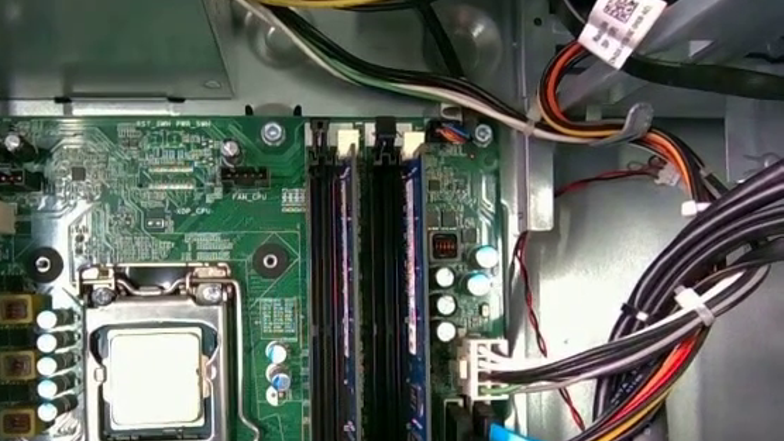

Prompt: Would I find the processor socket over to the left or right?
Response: Left.

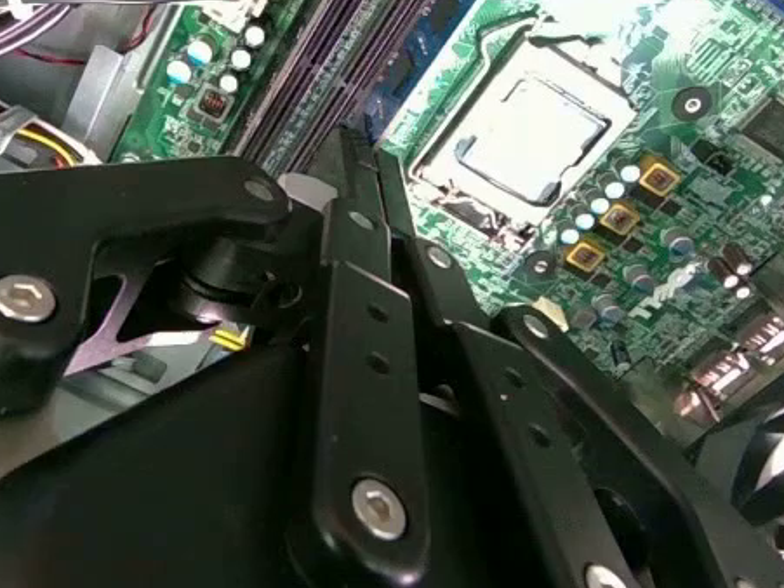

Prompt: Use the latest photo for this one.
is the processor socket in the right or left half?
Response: Right.

